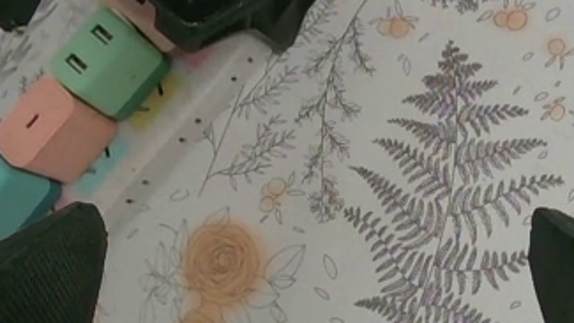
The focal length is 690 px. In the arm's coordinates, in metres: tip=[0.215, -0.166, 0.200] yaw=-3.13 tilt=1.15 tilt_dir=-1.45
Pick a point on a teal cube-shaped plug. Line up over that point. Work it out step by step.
Teal cube-shaped plug: pixel (108, 66)
Going straight down, the gripper lands at: (420, 277)
Error right in the image ≈ -0.131 m
Error up in the image ≈ 0.094 m
Image right, in the arm's axes = (cos(yaw), sin(yaw)) = (cos(-3.13), sin(-3.13)) = (-1.000, -0.012)
Image up, in the arm's axes = (-sin(yaw), cos(yaw)) = (0.012, -1.000)
Move = error right · image right + error up · image up = -0.131 · (-1.000, -0.012) + 0.094 · (0.012, -1.000) = (0.132, -0.092) m
Goal = tip + move = (0.215, -0.166) + (0.132, -0.092) = (0.347, -0.258) m
Length of the move = √(0.132² + (-0.092)²) = 0.161 m
Lined up before moving (within 0.02 m)? 0.161 ≥ 0.02, so no
